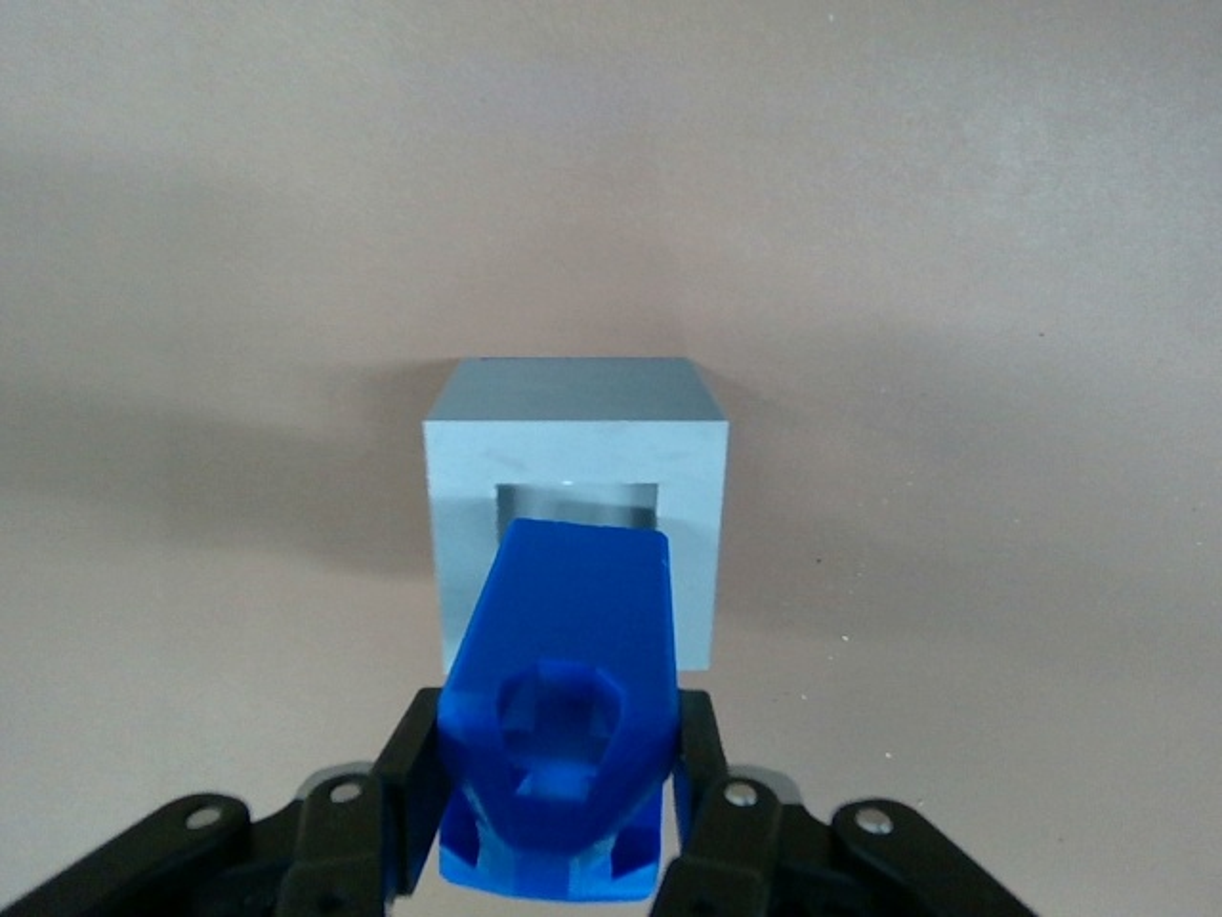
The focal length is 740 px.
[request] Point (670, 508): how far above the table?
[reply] 7.8 centimeters
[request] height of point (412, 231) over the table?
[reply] 0.0 centimeters
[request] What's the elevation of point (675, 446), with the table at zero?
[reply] 7.8 centimeters
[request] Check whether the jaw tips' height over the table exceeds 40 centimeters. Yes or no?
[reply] no
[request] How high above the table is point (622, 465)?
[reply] 7.8 centimeters
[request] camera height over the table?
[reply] 28.6 centimeters
